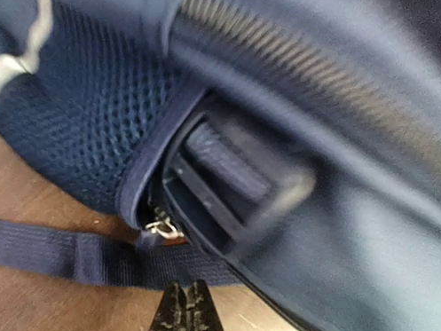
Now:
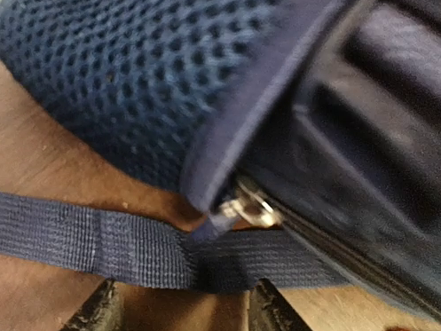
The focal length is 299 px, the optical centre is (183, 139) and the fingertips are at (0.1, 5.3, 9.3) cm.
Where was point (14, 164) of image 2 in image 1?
[12, 195]
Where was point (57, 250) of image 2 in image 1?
[47, 263]
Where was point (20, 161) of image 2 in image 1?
[17, 192]
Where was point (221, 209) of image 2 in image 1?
[148, 228]
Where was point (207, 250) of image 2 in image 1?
[156, 260]
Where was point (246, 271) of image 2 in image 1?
[188, 274]
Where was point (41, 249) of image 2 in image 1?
[36, 262]
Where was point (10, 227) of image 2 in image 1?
[13, 247]
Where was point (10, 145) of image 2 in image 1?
[7, 180]
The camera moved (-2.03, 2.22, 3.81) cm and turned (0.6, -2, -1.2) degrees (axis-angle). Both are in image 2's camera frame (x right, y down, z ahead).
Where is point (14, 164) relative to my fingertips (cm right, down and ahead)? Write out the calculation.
Match in image 1: (12, 195)
Lens distortion: too large to triangulate
Depth by eye: about 11.5 cm
Right of the camera: about -7.3 cm
Down from the camera: about 1.1 cm
Offset = (right, down, depth) - fingertips = (-7.3, 1.1, 11.5) - (0.1, 5.3, 9.3) = (-7.4, -4.2, 2.2) cm
Is that point where the fingertips would close? no
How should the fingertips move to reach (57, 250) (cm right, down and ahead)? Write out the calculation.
Match in image 1: (47, 263)
Lens distortion: too large to triangulate
Depth by eye: about 10.1 cm
Right of the camera: about -4.8 cm
Down from the camera: about 4.2 cm
Offset = (right, down, depth) - fingertips = (-4.8, 4.2, 10.1) - (0.1, 5.3, 9.3) = (-4.9, -1.1, 0.8) cm
Is that point where the fingertips would close? maybe
